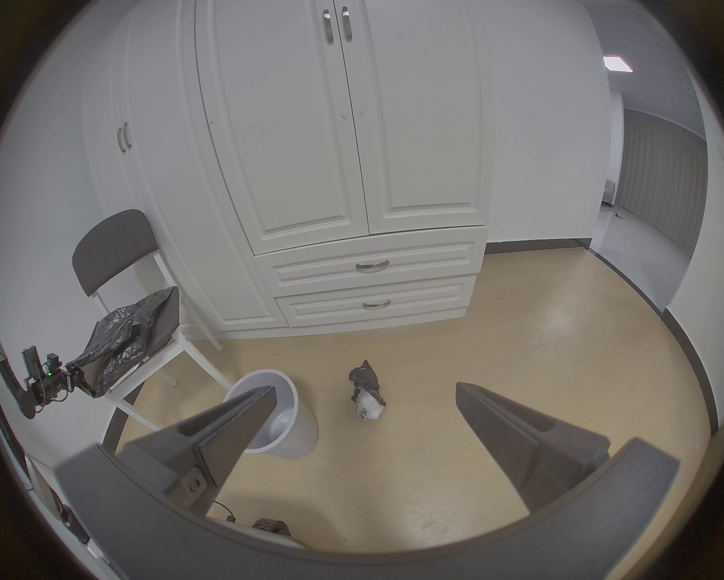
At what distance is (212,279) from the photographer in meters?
0.674

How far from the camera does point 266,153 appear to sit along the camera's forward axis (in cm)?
42.9

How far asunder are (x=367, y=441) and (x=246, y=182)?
857 mm

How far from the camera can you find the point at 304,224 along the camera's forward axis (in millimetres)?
567

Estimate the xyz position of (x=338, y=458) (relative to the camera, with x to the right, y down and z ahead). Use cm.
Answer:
(-7.1, 50.6, 47.9)

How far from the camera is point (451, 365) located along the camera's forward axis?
2.222 ft

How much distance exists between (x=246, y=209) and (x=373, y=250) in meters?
0.421

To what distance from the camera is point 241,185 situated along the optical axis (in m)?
0.475

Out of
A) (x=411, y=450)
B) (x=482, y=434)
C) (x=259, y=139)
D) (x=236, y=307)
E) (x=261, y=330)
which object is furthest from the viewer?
(x=261, y=330)

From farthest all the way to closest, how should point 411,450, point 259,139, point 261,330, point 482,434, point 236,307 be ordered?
1. point 261,330
2. point 236,307
3. point 411,450
4. point 259,139
5. point 482,434

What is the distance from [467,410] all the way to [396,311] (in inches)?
28.49

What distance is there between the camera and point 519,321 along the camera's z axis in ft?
2.503

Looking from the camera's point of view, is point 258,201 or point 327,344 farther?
point 327,344

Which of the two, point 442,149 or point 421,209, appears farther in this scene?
point 421,209

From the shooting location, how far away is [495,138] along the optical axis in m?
0.400

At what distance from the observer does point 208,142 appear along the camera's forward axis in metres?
0.382

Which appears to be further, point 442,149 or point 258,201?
point 258,201

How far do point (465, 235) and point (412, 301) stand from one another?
0.321m

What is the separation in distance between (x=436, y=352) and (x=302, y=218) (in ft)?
2.255

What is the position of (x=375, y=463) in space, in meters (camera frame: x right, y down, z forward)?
(0.037, 0.504, 0.456)

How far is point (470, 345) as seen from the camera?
0.727 metres

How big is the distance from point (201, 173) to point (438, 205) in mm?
733

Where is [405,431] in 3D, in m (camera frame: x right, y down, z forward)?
(0.136, 0.435, 0.523)
